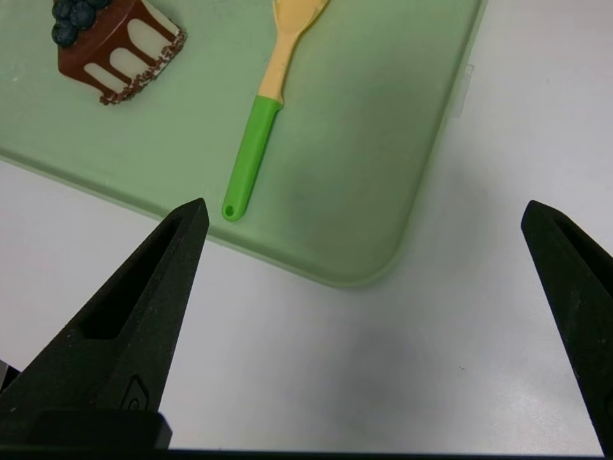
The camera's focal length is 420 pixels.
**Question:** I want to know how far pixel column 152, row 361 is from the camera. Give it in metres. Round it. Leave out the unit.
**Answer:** 0.08

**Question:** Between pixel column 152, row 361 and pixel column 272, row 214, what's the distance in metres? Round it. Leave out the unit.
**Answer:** 0.18

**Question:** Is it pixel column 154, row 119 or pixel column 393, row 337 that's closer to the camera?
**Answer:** pixel column 393, row 337

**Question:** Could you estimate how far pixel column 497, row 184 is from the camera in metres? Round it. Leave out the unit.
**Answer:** 0.21

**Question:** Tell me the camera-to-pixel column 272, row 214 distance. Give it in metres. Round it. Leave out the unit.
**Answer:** 0.25

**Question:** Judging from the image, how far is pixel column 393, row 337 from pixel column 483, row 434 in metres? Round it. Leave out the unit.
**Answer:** 0.07

